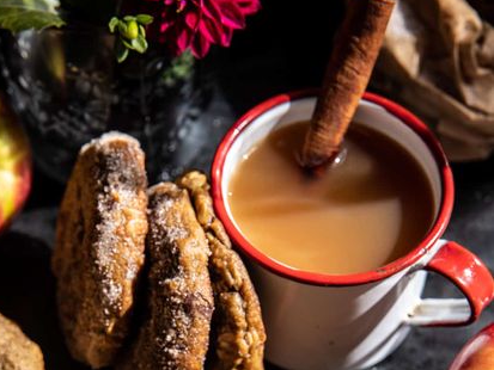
The dark vase is approximately 73 millimetres in width.
The hot drink is approximately 71 millimetres in width.
The red mug rim is approximately 80 millimetres in width.
The range from the camera to the cinnamon stick is 487 millimetres.
distance from the red mug rim @ column 321, row 276 to the hot drink @ column 331, row 203 is roughly 36 millimetres
From where the picture was taken, the stack of cookie @ column 152, row 278 is about 485 millimetres away.
